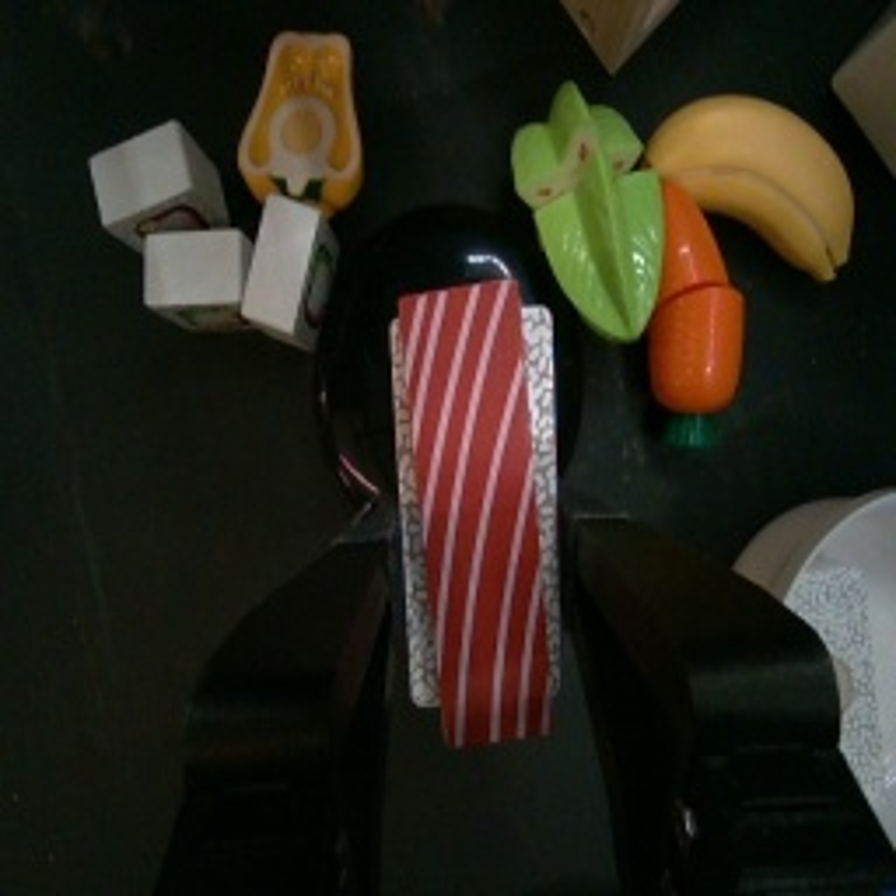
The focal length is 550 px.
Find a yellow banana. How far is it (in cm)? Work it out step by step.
Pixel: (761, 169)
Edge pixels: (673, 115), (852, 225)
Apparent size = √((852 − 673)² + (225 − 115)²) = 210 px
Real size ≈ 8.2 cm
Depth = focal length × real size / apparent size = 550 × 8.2 / 210 = 21.5 cm
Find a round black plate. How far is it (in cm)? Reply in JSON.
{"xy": [449, 267], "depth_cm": 23.0}
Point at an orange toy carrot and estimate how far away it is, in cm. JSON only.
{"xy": [698, 341], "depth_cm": 20.9}
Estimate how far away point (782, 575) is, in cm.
19.3
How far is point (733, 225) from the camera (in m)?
0.25
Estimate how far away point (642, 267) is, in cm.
20.6
